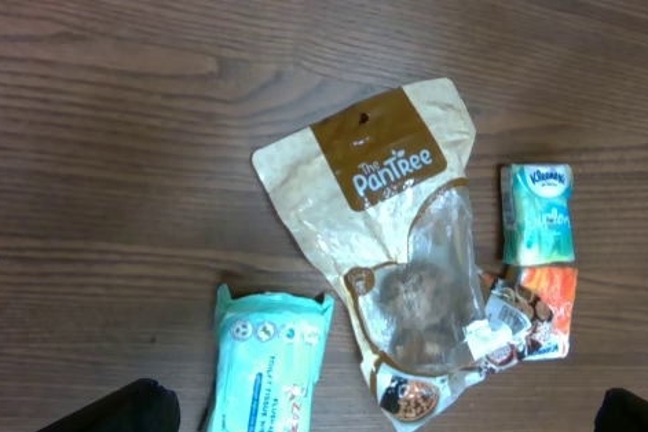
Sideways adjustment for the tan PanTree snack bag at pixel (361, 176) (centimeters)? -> 1.4 centimeters to the left, more or less.
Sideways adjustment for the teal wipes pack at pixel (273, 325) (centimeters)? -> 7.2 centimeters to the left, more or less.
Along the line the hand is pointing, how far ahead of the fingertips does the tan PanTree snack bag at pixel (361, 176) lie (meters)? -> About 0.206 meters along the axis.
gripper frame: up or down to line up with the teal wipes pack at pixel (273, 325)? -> Move down.
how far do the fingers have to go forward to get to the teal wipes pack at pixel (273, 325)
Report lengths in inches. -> About 6.7 inches.
